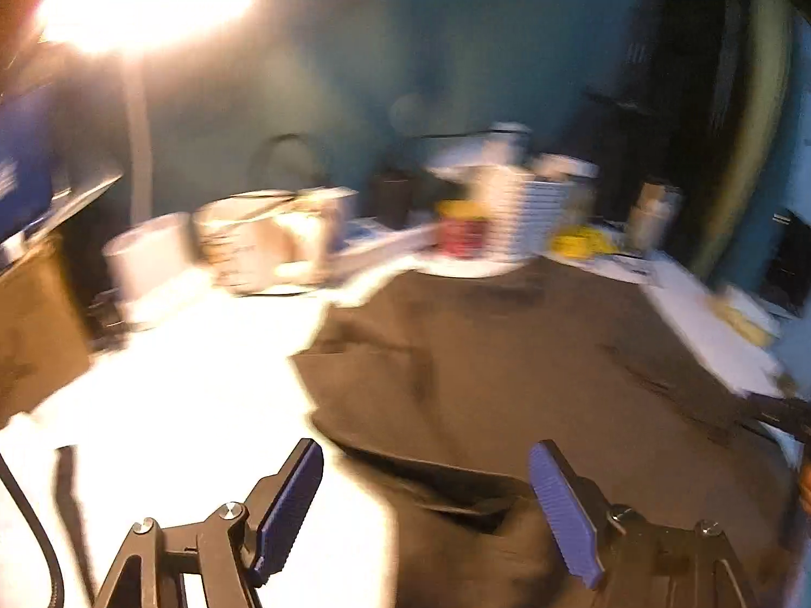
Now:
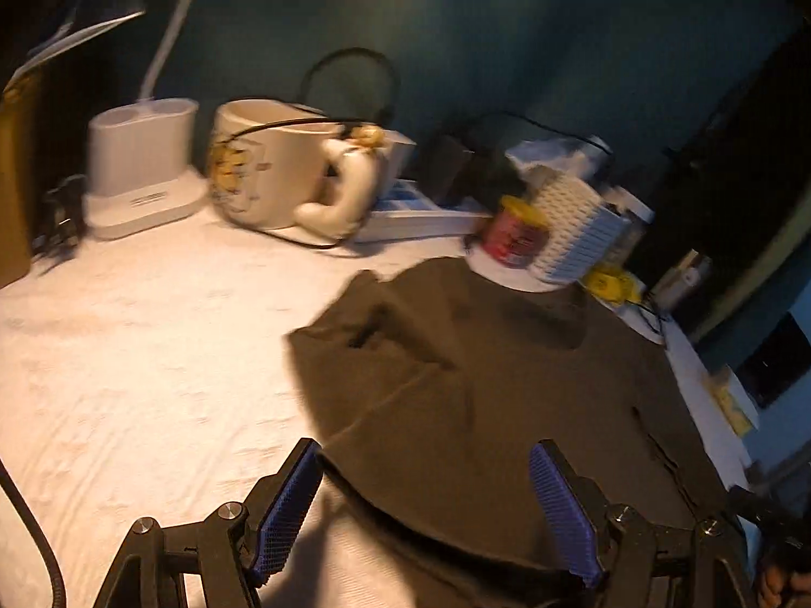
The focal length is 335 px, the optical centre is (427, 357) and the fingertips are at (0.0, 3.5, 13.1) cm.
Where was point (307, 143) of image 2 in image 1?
[271, 222]
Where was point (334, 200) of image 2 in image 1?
[305, 256]
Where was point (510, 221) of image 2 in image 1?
[454, 223]
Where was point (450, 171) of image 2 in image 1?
[394, 200]
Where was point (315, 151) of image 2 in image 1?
[278, 226]
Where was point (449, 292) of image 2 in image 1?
[409, 297]
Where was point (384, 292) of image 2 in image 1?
[344, 312]
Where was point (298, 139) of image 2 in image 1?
[265, 222]
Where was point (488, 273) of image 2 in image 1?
[447, 271]
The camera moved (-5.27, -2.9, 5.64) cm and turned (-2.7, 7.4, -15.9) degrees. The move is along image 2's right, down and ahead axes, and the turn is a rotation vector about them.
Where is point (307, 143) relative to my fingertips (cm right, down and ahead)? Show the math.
In image 1: (271, 222)
Lens distortion: significant, but it mostly cancels in the depth
Corrected for the turn = (271, 222) rotated by (2.7, -7.4, 15.9) degrees = (261, 146)
Disparity in x = 261 - 307 = -46 px
Pixels from centre = 261 - 427 = -166 px
Depth = (focal length · move right - pixels from centre · move ahead) / disparity = (335 · (-5.27) - (-166) · 5.64) / (-46) = (-1765.45 - (-936.24)) / (-46) = -829.21 / (-46) = 18.0 cm
Right of the camera ≈ -8.1 cm
Down from the camera ≈ -14.3 cm
Offset = (right, down, depth) - fingertips = (-8.1, -14.3, 18.0) - (0.0, 3.5, 13.1) = (-8.1, -17.8, 4.9) cm
Between the fingers? no
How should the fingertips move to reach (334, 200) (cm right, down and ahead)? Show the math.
In image 1: (305, 256)
Lens distortion: significant, but it mostly cancels in the depth
Corrected for the turn = (305, 256) rotated by (2.7, -7.4, 15.9) degrees = (289, 195)
Disparity in x = 289 - 334 = -45 px
Pixels from centre = 289 - 427 = -138 px
Depth = (focal length · move right - pixels from centre · move ahead) / disparity = (335 · (-5.27) - (-138) · 5.64) / (-45) = (-1765.45 - (-778.32)) / (-45) = -987.13 / (-45) = 21.9 cm
Right of the camera ≈ -6.8 cm
Down from the camera ≈ -11.4 cm
Offset = (right, down, depth) - fingertips = (-6.8, -11.4, 21.9) - (0.0, 3.5, 13.1) = (-6.8, -14.9, 8.8) cm
Between the fingers? no
